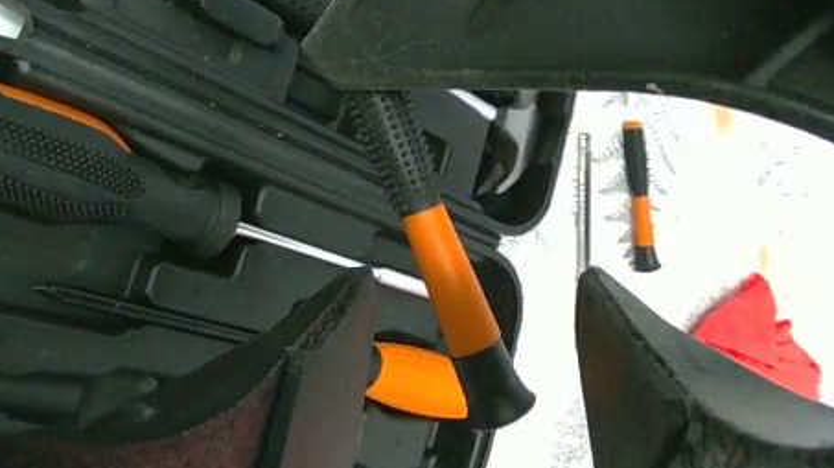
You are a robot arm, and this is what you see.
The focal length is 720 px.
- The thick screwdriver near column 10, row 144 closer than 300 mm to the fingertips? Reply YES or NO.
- YES
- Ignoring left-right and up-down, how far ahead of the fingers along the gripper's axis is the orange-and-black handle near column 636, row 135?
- 229 mm
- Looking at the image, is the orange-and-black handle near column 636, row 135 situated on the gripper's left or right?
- right
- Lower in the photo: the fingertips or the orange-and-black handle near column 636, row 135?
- the fingertips
